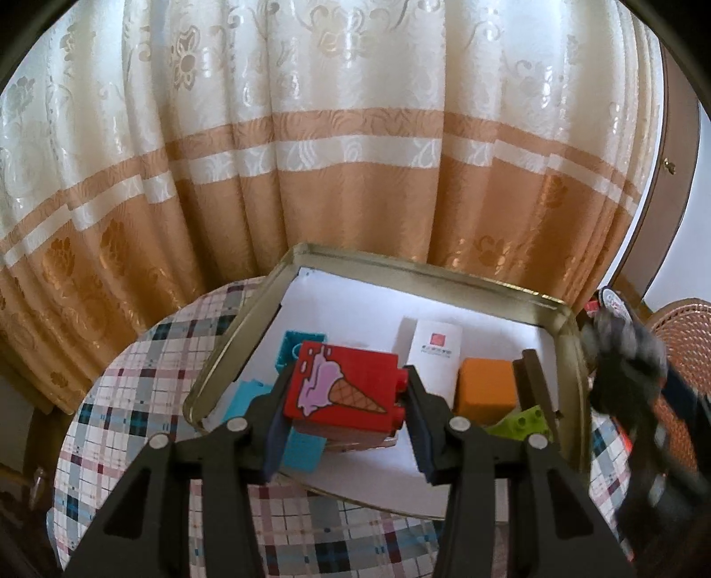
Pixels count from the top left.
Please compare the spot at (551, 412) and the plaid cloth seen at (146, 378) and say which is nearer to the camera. the spot at (551, 412)
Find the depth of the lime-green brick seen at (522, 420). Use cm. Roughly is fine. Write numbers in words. fourteen centimetres
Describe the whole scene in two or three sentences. Two black gripper fingers hold a red toy brick with an ice cream cone picture over a white-bottomed tray. The tray holds blue, orange and green pieces, a small white box and a dark brown piece, and it sits on a plaid tablecloth. Behind it hangs a cream and orange-brown curtain with a floral pattern.
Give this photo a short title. Gripper Holding an Ice Cream Brick
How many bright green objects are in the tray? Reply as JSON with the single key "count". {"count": 1}
